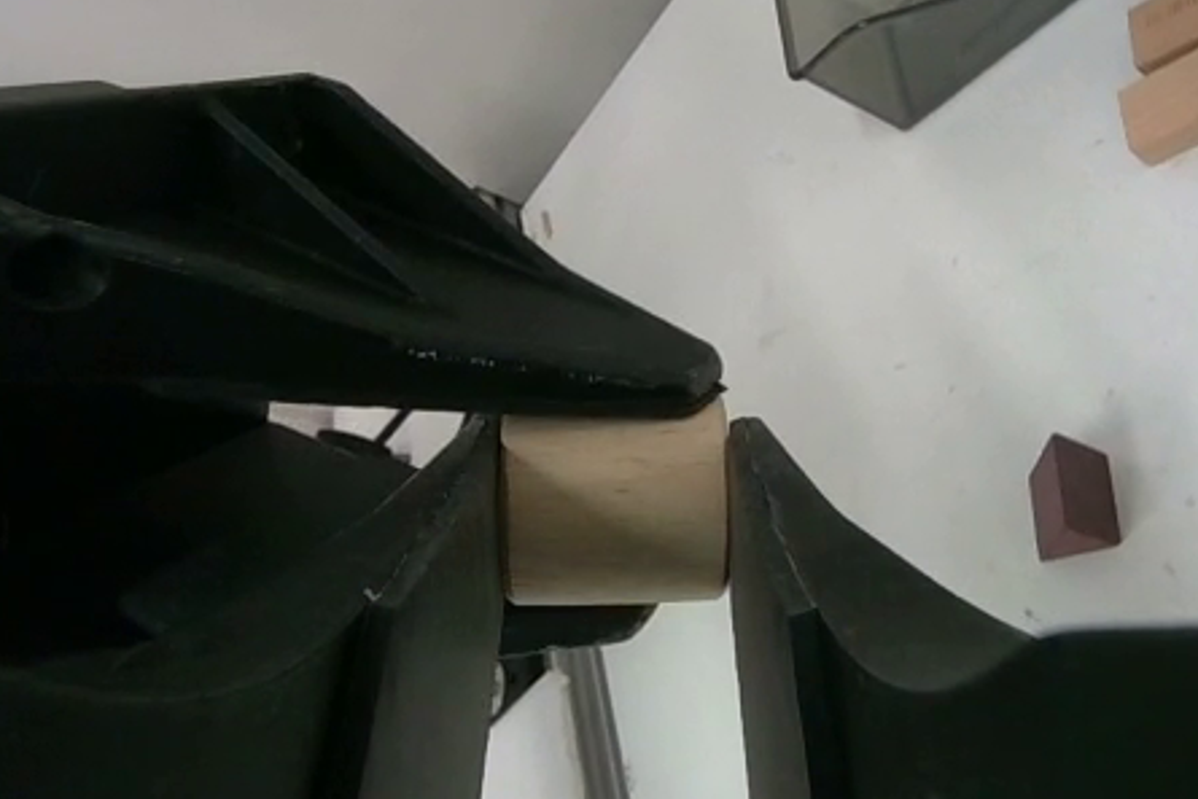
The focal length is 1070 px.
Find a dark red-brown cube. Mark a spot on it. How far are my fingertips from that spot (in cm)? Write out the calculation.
Where the fingertips would meet: pixel (622, 441), depth: about 14.9 cm
Dark red-brown cube: pixel (1075, 517), depth: about 30.9 cm
Forward = object depth - fingertip depth = 30.9 - 14.9 = 16.0 cm
Right of the fingertips: about 12.7 cm
Down from the fingertips: about 4.3 cm
Straight-line distance = sqrt(forward^2 + right^2 + down^2) = sqrt(16.0^2 + 12.7^2 + 4.3^2) = 20.9 cm
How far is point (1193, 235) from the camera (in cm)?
32.9
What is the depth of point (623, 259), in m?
0.62
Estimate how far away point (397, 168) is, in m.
0.16
